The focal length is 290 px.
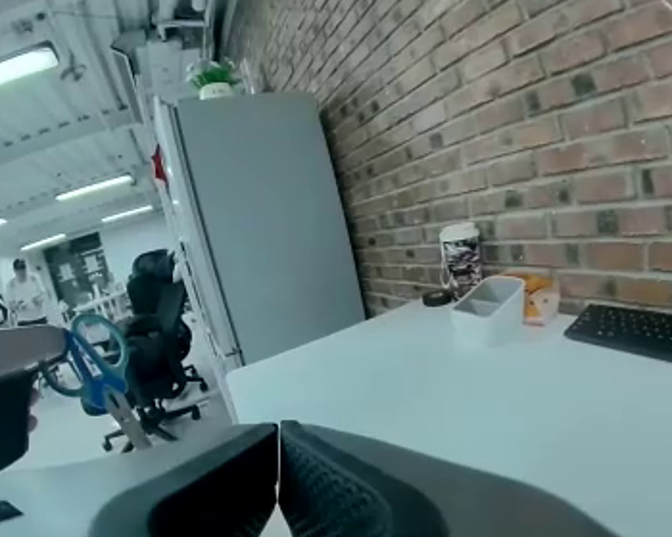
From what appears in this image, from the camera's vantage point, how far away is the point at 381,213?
96.4 centimetres

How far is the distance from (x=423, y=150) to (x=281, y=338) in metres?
0.699

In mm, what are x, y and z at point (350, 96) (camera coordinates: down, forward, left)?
(-570, 903, -62)

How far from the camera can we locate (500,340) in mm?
474

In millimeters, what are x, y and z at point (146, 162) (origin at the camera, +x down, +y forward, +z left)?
(-1411, 3116, 2367)

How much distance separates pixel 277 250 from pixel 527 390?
746mm

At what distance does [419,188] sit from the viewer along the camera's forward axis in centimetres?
79.3

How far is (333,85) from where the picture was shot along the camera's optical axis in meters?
0.958

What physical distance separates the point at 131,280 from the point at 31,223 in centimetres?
281.6

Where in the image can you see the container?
(492, 300)

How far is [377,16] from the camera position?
681 mm

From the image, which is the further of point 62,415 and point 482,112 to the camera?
point 62,415

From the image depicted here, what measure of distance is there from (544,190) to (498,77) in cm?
23.9

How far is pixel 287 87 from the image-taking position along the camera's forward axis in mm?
1231

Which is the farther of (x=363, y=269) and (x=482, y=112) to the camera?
(x=363, y=269)

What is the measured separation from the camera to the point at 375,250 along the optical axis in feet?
3.443

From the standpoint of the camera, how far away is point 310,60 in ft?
3.319

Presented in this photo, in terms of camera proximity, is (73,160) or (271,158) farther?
(73,160)
